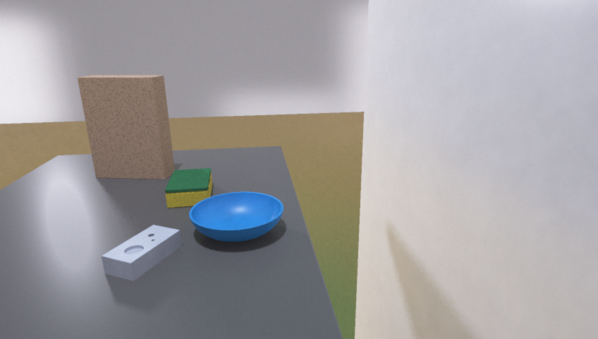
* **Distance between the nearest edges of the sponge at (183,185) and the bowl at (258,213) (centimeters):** 4 cm
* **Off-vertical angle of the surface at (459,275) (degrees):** 0 degrees
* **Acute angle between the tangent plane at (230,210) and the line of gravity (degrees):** 52 degrees
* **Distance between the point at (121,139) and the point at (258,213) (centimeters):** 33 cm
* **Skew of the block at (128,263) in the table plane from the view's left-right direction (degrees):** 68 degrees
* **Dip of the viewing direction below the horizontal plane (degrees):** 18 degrees
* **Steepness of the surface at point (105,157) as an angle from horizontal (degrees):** 90 degrees
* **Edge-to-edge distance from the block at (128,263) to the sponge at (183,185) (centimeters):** 10 cm
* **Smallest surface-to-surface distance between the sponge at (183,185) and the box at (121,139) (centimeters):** 5 cm
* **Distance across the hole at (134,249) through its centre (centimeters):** 2 cm
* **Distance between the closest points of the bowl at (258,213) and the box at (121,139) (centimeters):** 21 cm
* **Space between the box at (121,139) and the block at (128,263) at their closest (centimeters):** 24 cm
